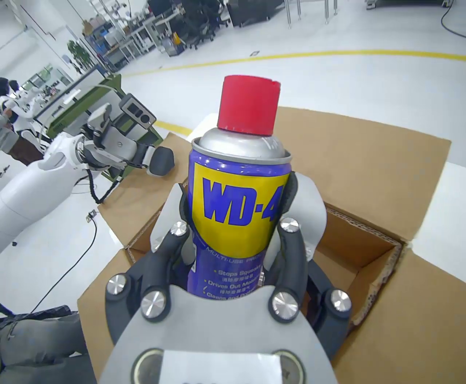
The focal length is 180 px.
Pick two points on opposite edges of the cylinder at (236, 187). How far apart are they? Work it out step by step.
True size: about 5.5 cm
Edge pixels: (188, 186), (283, 189)
Size in pixels = sqrt((283 - 188)^2 + (189 - 186)^2) = 95 px
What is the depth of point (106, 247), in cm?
138.5
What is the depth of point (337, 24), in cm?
200.8
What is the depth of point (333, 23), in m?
2.057
